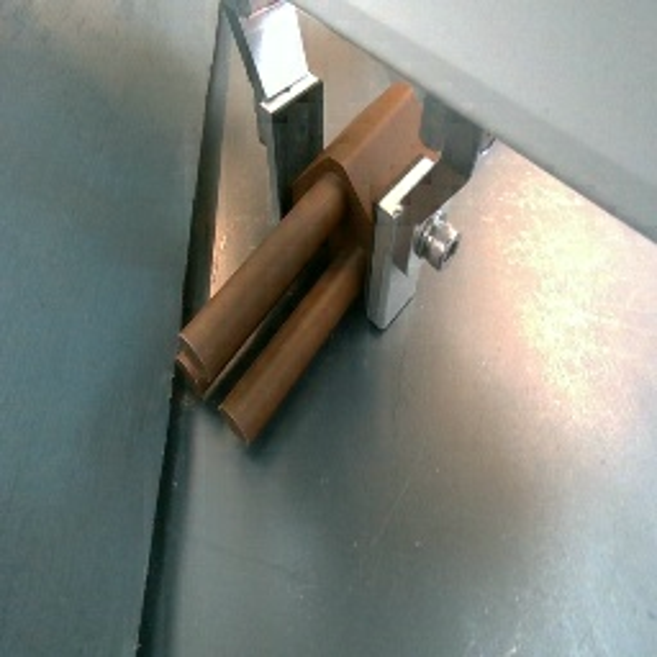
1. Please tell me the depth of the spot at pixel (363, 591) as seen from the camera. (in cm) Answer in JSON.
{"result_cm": 10.3}
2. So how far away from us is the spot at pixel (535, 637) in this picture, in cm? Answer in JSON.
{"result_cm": 9.6}
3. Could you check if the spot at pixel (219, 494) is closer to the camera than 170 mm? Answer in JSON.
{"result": true}
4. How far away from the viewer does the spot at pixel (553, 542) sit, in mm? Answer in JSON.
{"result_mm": 106}
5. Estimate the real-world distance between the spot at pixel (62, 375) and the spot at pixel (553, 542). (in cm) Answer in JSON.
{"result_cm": 13.1}
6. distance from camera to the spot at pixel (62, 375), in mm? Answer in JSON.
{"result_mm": 100}
